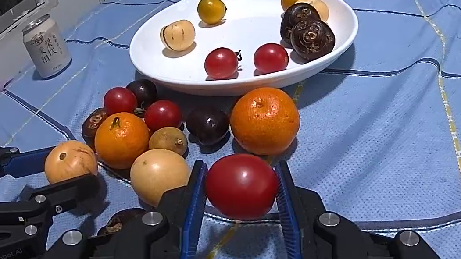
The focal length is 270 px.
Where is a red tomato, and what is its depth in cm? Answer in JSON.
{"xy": [241, 186], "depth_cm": 10.7}
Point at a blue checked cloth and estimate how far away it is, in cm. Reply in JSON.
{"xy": [437, 108], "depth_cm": 19.4}
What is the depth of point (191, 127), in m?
0.203
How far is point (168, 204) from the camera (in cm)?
9.0
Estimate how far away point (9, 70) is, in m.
0.957
